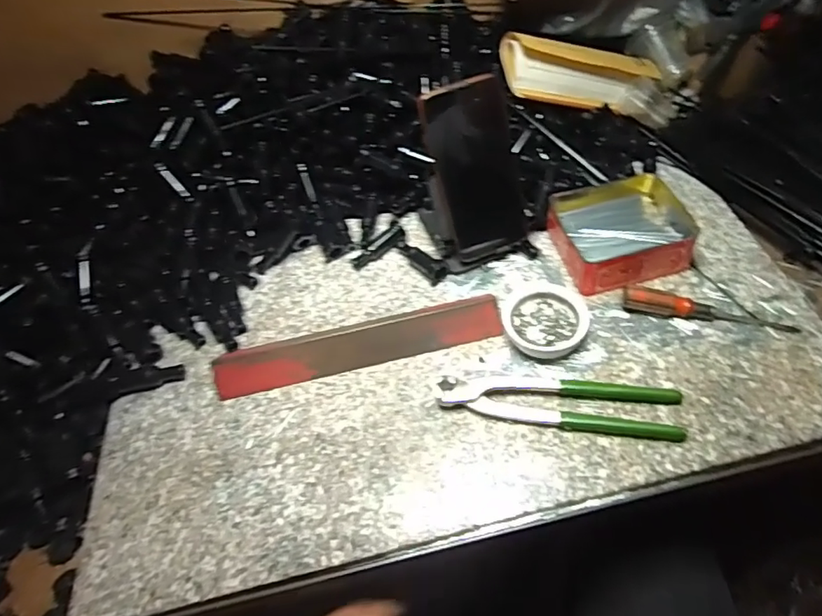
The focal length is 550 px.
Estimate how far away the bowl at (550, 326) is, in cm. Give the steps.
Opposite edges: (501, 321), (590, 321)
Actual size across the view: about 8.1 cm
Apparent size = 590 - 501 = 89 px
Distance = focal length * actual size / apparent size = 550 * 8.1 / 89 = 50.1 cm
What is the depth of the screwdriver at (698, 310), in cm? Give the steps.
Opposite edges: (622, 297), (797, 328)
Actual size across the view: about 16.1 cm
Apparent size = sqrt((797 - 622)^2 + (328 - 297)^2) = 178 px
Distance = focal length * actual size / apparent size = 550 * 16.1 / 178 = 49.7 cm
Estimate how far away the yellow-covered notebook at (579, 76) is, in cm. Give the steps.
Opposite edges: (499, 48), (659, 81)
Actual size across the view: about 19.6 cm
Apparent size = sqrt((659 - 499)^2 + (81 - 48)^2) = 163 px
Distance = focal length * actual size / apparent size = 550 * 19.6 / 163 = 66.1 cm
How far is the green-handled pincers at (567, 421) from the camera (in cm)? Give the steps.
Opposite edges: (436, 402), (677, 426)
Actual size across the view: about 20.0 cm
Apparent size = sqrt((677 - 436)^2 + (426 - 402)^2) = 242 px
Distance = focal length * actual size / apparent size = 550 * 20.0 / 242 = 45.5 cm
